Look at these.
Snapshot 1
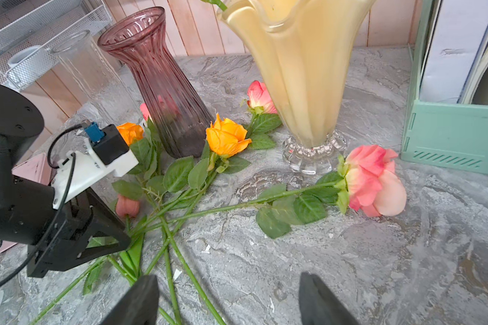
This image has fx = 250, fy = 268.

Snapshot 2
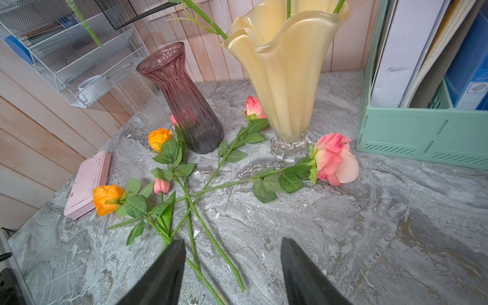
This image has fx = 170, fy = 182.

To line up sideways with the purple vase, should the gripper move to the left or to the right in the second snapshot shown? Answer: left
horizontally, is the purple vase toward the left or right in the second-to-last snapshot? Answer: left
